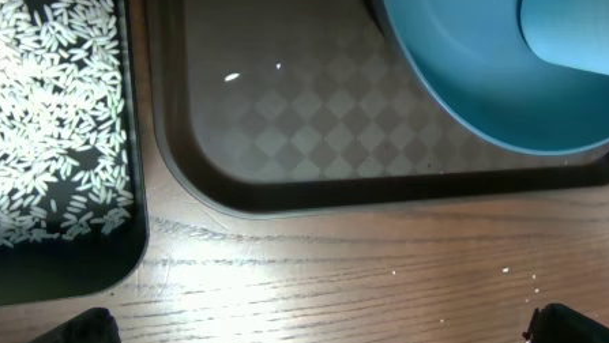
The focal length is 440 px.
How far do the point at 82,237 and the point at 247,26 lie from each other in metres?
0.122

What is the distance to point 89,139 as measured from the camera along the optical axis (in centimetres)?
19.6

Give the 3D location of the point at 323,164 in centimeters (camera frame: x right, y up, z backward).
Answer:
(1.0, 0.4, -22.8)

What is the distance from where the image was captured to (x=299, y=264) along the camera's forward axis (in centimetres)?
24.1

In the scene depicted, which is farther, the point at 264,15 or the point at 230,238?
the point at 230,238

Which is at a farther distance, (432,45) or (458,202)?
(458,202)

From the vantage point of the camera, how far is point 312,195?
0.750ft

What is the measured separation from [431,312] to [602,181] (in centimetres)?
13.5

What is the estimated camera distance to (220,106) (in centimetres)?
20.8

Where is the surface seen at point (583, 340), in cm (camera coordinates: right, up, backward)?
(4.8, -2.9, -7.3)

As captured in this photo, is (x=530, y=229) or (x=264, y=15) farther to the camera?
(x=530, y=229)

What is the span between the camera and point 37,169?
19.4 centimetres

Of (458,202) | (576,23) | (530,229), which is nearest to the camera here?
(576,23)

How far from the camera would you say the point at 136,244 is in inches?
7.76

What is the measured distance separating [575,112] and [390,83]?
0.331 feet

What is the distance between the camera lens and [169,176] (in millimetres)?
211

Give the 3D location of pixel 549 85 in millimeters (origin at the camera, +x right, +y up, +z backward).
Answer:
(137, 48, -241)

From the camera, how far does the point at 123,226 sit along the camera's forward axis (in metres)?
0.209

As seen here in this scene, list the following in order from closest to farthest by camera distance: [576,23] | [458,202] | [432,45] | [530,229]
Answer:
[576,23]
[432,45]
[458,202]
[530,229]

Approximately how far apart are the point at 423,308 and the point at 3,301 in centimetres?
21.5

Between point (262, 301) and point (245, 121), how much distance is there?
0.098m

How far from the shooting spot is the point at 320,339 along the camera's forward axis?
0.257 metres

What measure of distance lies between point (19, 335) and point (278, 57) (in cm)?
17.9
